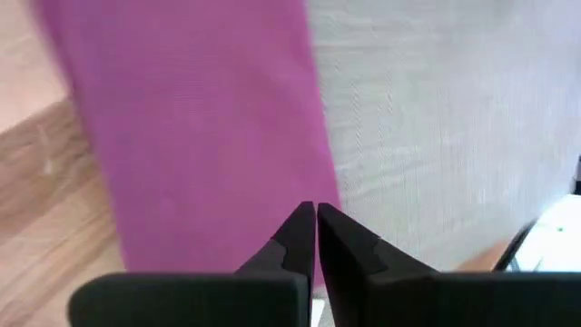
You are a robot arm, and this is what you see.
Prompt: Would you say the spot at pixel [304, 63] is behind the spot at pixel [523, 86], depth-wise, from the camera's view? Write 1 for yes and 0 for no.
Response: 0

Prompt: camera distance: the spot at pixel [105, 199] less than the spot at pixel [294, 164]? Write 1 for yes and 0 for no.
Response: 1

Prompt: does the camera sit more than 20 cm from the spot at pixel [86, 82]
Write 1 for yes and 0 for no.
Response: 0

